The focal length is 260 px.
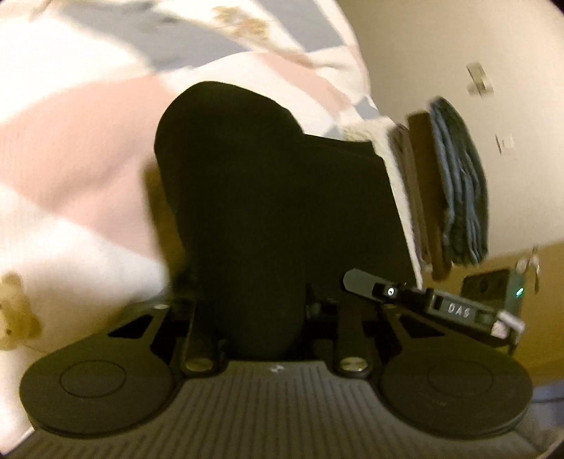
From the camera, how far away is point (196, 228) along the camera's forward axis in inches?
3.27

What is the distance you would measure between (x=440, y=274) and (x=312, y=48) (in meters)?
0.398

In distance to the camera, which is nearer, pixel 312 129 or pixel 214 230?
pixel 214 230

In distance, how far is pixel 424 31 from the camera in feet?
3.262

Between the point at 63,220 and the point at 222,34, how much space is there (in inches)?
9.49

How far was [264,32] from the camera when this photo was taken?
10.73 inches

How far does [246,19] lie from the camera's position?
251 millimetres

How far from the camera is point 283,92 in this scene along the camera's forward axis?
0.866 feet

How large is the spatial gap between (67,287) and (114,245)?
33mm

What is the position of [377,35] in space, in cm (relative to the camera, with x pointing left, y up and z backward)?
(-59.3, 112.2, -117.8)

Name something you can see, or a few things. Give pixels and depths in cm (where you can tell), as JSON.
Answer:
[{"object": "black garment", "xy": [268, 177]}, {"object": "patchwork bedspread", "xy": [71, 148], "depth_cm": 9.5}]

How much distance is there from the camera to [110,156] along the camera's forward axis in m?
0.114

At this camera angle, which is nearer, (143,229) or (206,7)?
(143,229)

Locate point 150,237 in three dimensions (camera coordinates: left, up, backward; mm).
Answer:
(67, -6, -128)

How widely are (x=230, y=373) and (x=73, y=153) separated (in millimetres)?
120

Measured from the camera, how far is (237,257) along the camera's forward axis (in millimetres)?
81

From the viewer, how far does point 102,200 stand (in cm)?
10.9

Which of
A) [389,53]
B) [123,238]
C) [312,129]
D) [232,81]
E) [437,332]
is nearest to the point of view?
[437,332]
